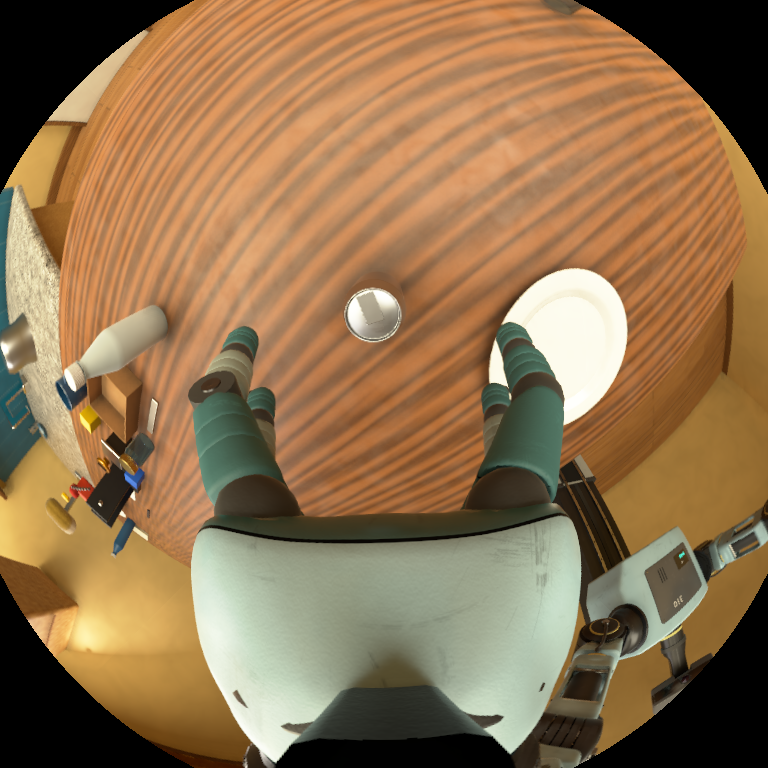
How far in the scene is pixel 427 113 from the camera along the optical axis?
6.04 inches

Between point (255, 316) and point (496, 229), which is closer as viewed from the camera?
point (496, 229)

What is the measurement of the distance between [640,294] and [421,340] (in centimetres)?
35.4

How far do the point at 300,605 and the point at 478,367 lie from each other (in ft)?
1.03

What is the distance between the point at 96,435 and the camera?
438 mm

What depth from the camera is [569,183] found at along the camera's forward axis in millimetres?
176

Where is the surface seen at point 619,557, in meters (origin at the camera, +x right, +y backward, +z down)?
(0.658, -0.382, 0.485)

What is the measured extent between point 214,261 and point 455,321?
0.29 m

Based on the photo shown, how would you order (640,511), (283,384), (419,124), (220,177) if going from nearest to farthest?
1. (419,124)
2. (220,177)
3. (283,384)
4. (640,511)

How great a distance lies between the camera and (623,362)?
0.951 ft

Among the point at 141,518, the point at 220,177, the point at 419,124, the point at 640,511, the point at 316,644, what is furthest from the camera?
the point at 640,511

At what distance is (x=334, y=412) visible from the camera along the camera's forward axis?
1.129ft

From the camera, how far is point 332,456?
390 mm

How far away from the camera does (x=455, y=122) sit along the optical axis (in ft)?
0.52

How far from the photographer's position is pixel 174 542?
0.84 metres

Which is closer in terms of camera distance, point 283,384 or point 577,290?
point 577,290

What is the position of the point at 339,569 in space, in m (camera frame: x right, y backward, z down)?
(-0.006, -0.027, 0.024)

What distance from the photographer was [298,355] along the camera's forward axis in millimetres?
300

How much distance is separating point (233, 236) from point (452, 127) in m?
0.26

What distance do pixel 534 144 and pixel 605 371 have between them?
32.0cm

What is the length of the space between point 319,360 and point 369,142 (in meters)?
0.25

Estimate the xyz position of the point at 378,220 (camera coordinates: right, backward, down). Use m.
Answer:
(-0.005, -0.221, -0.162)
